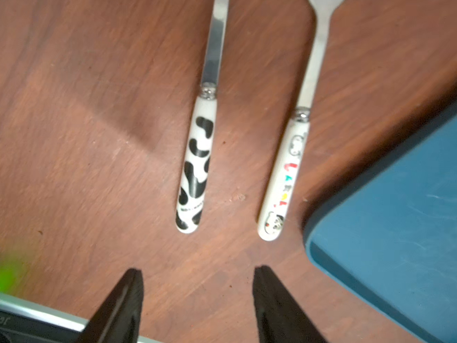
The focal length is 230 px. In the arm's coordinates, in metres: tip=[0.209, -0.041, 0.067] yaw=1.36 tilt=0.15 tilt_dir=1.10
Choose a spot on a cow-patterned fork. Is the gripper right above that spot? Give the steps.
Cow-patterned fork: at (196, 165)
Going straight down, the gripper lands at: (191, 196)
Error right in the image: about 0.003 m
Error up in the image: about 0.019 m
Image right, in the arm's axes = (cos(yaw), sin(yaw)) = (cos(1.36), sin(1.36)) = (0.209, 0.978)
Image up, in the arm's axes = (-sin(yaw), cos(yaw)) = (-0.978, 0.209)
Move = error right * image right + error up * image up = 0.003 * (0.209, 0.978) + 0.019 * (-0.978, 0.209) = (-0.018, 0.007) m
New position = tip + move = (0.209, -0.041) + (-0.018, 0.007) = (0.191, -0.034) m
Distance to move = sqrt((-0.018)^2 + 0.007^2) = 0.019 m
Lined up (within 0.02 m)? 0.019 < 0.02, so yes
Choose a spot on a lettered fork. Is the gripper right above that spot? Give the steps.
Lettered fork: at (286, 173)
Going straight down, the gripper lands at: (191, 196)
Error right in the image: about 0.053 m
Error up in the image: about 0.011 m
Image right, in the arm's axes = (cos(yaw), sin(yaw)) = (cos(1.36), sin(1.36)) = (0.209, 0.978)
Image up, in the arm's axes = (-sin(yaw), cos(yaw)) = (-0.978, 0.209)
Move = error right * image right + error up * image up = 0.053 * (0.209, 0.978) + 0.011 * (-0.978, 0.209) = (0.000, 0.054) m
New position = tip + move = (0.209, -0.041) + (0.000, 0.054) = (0.209, 0.013) m
Distance to move = sqrt(0.000^2 + 0.054^2) = 0.054 m
Lined up (within 0.02 m)? 0.054 >= 0.02, so no
